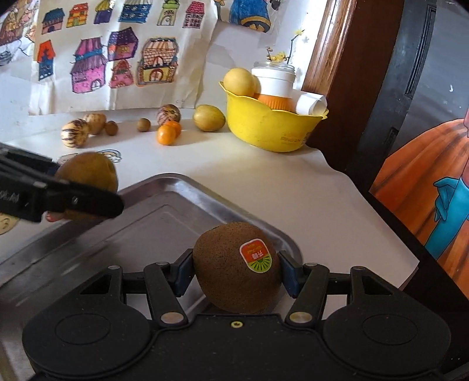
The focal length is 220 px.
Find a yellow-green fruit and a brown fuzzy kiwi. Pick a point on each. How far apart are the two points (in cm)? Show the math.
Yellow-green fruit: at (209, 117), depth ~ 40.1 cm
Brown fuzzy kiwi: at (236, 268), depth ~ 11.1 cm
Offset across the image ~ 20.3 cm
Depth offset = 40.1 - 11.1 = 29.0 cm
Straight-line distance = sqrt(offset across the image**2 + depth offset**2) = sqrt(20.3**2 + 29.0**2) = 35.4 cm
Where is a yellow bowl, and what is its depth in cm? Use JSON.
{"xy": [272, 129], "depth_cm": 35.3}
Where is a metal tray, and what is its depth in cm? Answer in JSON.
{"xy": [164, 210], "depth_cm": 23.7}
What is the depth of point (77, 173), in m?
0.120
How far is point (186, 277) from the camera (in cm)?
11.1
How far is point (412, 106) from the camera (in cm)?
39.1
